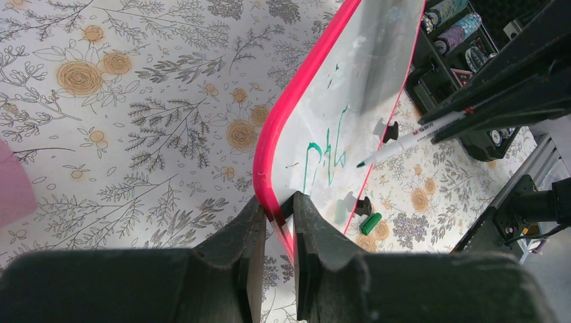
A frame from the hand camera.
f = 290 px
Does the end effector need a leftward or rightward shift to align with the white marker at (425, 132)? Right.
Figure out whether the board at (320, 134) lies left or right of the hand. Right.
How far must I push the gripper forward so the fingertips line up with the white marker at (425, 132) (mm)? 66 millimeters.
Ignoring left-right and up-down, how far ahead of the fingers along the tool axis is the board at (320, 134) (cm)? 2.9 centimeters.
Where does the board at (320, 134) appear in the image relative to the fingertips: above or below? Above.
